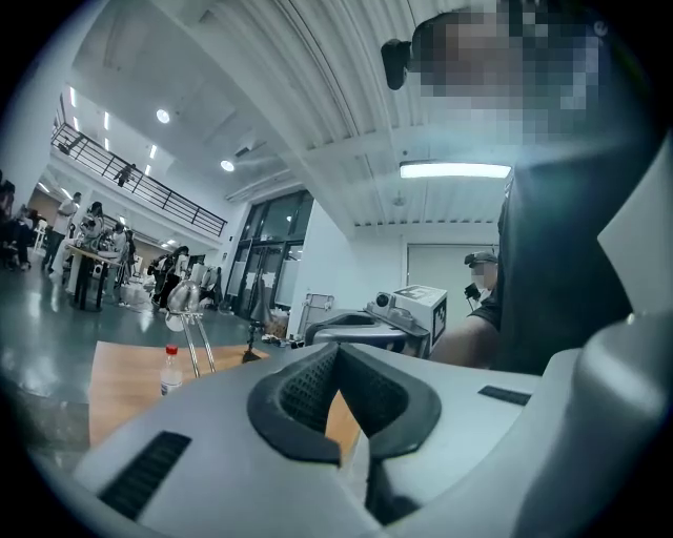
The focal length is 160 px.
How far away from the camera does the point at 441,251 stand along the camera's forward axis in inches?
107.79

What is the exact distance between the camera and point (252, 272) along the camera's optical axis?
4842 millimetres

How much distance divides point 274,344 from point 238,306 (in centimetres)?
278.6

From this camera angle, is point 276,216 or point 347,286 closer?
point 347,286

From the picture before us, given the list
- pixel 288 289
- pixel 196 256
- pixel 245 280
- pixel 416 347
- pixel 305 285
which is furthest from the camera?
pixel 196 256

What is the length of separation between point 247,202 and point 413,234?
630.6 centimetres

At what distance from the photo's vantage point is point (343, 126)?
1.338 m

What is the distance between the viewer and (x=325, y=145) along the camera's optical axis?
62.09 inches

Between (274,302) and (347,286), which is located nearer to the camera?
(347,286)

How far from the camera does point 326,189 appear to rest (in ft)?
7.010

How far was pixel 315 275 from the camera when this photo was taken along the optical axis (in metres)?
3.493

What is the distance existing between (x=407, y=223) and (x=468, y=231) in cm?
119.5

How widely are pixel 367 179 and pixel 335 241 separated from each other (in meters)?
1.725

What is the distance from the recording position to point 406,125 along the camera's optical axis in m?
1.183

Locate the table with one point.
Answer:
(116, 378)

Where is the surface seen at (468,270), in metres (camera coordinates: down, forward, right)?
(0.073, 2.449, 2.440)

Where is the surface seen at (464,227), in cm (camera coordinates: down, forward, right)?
(-74.2, 248.4, 240.8)

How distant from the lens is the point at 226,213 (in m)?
5.613
